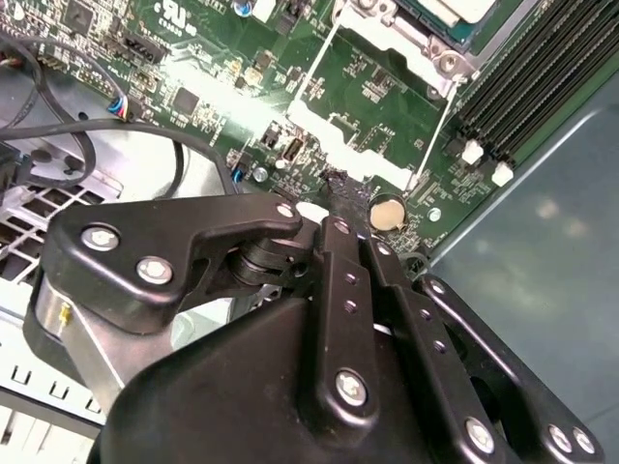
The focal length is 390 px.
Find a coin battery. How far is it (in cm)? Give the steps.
Pixel: (384, 212)
Edge pixels: (384, 193), (389, 230)
Size in pixels = √((389 − 384)² + (230 − 193)²) = 37 px
Real size ≈ 2.2 cm
Distance from the camera = focal length × real size ÷ size in pixels = 390 × 2.2 ÷ 37 = 23.2 cm
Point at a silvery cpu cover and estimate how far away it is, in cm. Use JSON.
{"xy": [426, 53], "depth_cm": 17.0}
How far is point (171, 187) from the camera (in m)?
0.222
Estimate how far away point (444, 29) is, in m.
0.166
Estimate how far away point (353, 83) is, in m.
0.185
